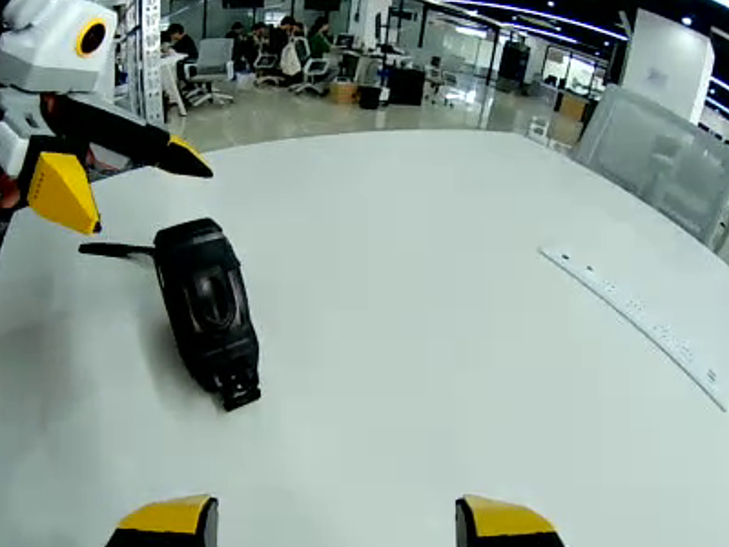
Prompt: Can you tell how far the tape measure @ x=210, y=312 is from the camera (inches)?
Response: It's roughly 8.2 in from the lens.

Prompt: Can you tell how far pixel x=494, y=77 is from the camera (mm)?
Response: 5276 mm.

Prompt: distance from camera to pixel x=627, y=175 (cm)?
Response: Roughly 85.1 cm.

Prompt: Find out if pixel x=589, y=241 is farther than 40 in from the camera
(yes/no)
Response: No

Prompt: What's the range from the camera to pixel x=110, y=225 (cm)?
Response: I'd say 37.0 cm.

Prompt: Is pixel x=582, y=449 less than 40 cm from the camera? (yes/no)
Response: Yes

